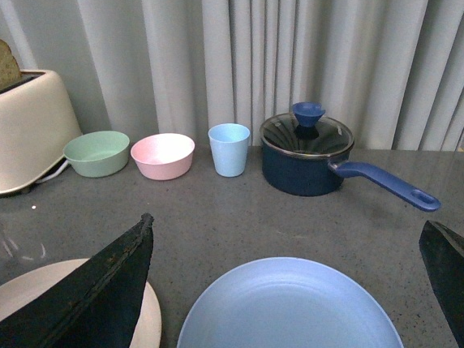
| the cream plate at pixel (23,289) height off gripper centerline, wrist view | down by 24.4 cm |
| L/R offset to the cream plate at pixel (23,289) | left by 27.5 cm |
| tool tip to the cream plate at pixel (23,289) along axis | 16.4 cm |
